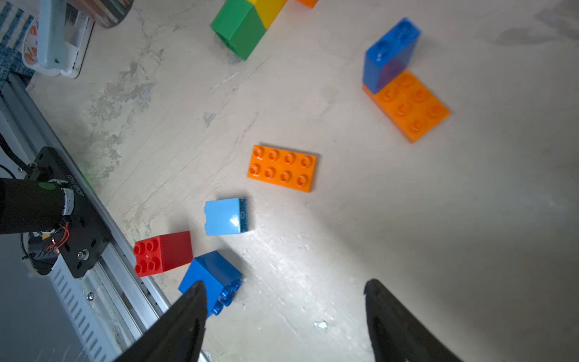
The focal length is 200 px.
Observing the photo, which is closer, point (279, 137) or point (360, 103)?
point (360, 103)

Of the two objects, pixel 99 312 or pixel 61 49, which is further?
pixel 61 49

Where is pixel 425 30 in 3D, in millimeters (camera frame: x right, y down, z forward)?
(120, -120, 175)

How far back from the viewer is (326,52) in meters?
0.20

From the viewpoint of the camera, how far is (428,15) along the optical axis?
0.576 ft

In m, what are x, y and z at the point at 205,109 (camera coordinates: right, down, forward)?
(-0.094, -0.076, 0.238)

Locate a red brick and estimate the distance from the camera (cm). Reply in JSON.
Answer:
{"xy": [163, 254], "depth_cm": 19.0}

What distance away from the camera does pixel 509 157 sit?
148mm

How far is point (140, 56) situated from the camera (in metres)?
0.28

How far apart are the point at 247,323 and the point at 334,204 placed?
135mm

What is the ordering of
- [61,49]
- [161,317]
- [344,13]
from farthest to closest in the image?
[61,49]
[344,13]
[161,317]

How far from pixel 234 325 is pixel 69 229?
260 mm

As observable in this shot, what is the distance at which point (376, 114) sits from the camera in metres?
0.18

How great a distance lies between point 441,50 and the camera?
17.0cm

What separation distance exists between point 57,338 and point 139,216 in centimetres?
19.3

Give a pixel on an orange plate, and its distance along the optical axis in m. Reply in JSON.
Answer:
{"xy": [404, 93], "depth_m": 0.166}

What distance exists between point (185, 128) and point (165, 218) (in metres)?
0.10

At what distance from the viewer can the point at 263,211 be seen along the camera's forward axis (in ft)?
0.66

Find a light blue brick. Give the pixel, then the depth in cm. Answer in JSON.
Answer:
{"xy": [224, 216], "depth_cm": 19.7}

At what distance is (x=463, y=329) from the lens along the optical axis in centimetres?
14.7
